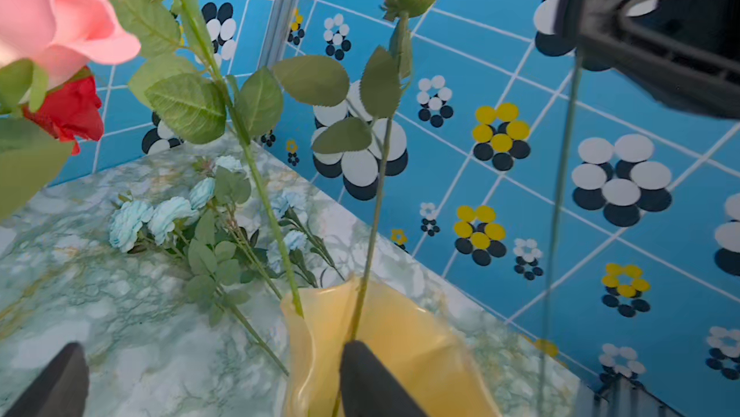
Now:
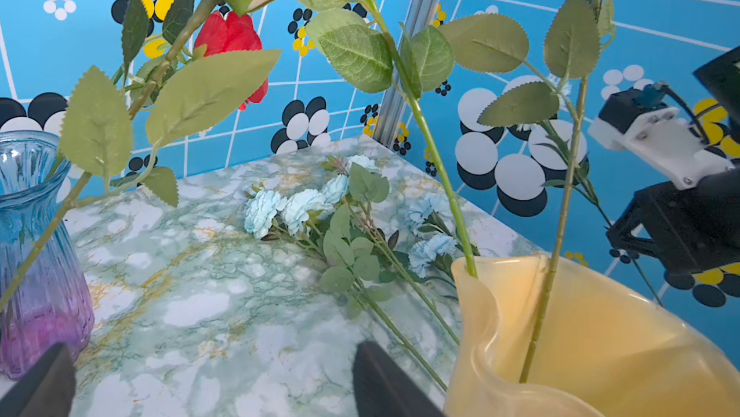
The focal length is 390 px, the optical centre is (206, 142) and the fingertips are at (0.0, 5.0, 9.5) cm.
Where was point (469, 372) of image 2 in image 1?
[288, 415]
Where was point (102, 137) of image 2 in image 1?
out of view
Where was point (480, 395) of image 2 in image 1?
out of view
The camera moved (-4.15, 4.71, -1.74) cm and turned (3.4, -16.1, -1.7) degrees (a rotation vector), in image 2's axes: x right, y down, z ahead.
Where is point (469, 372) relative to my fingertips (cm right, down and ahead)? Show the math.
In image 1: (288, 415)
Lens distortion: small
Without the rotation = (288, 415) rotated by (-3.4, 16.1, 1.7) degrees = (410, 488)
Disparity in y = 488 - 372 = 116 px
Pixels from centre = 488 - 142 = 346 px
Depth = (focal length * move down - pixels from centre * move ahead) / disparity = (390 * 4.71 - 346 * (-1.74)) / 116 = (1836.9 - (-602.04)) / 116 = 2438.94 / 116 = 21.0 cm
Right of the camera ≈ 14.2 cm
Down from the camera ≈ 11.7 cm
Offset = (right, down, depth) - fingertips = (14.2, 11.7, 21.0) - (0.0, 5.0, 9.5) = (14.2, 6.7, 11.5) cm
Would closing now pinch that exact spot? no
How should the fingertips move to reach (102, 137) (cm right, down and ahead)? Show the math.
In image 1: out of view, so can't triangulate
Estimated depth ≈ 16.7 cm
Right of the camera = (x - centre x) * depth / focal length = (102 - 206) * 16.7 / 390 = -4.5 cm
Down from the camera = (y - centre y) * depth / focal length = (137 - 142) * 16.7 / 390 = -0.2 cm
Offset = (right, down, depth) - fingertips = (-4.5, -0.2, 16.7) - (0.0, 5.0, 9.5) = (-4.5, -5.2, 7.2) cm
Would closing now pinch that exact spot? no
